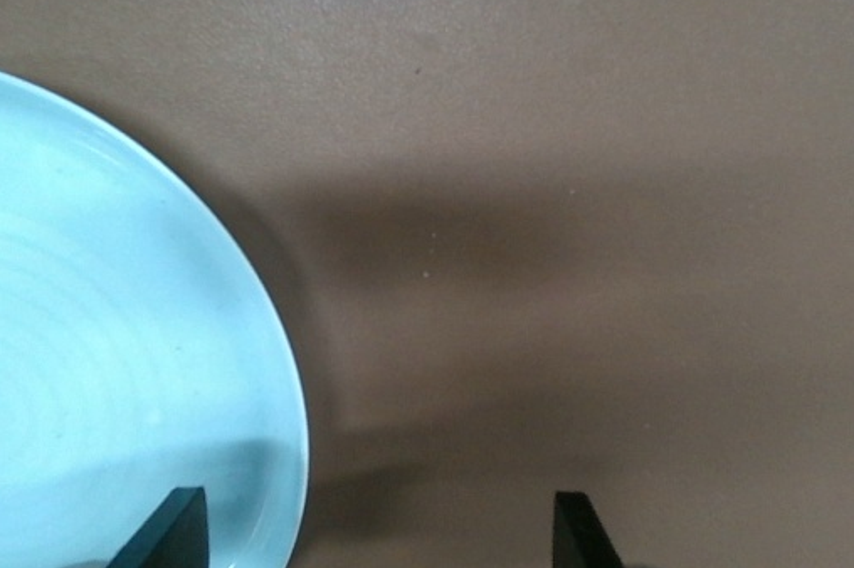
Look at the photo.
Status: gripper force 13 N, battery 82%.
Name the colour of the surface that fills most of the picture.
Brown
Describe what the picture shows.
A pale blue plate sits partly in view at the left on a plain brown surface, with two dark gripper fingers at the bottom edge.
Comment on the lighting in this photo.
The lighting is uneven, with soft shadows falling across the scene.
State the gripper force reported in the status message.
13 N
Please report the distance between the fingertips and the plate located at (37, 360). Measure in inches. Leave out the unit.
3.9
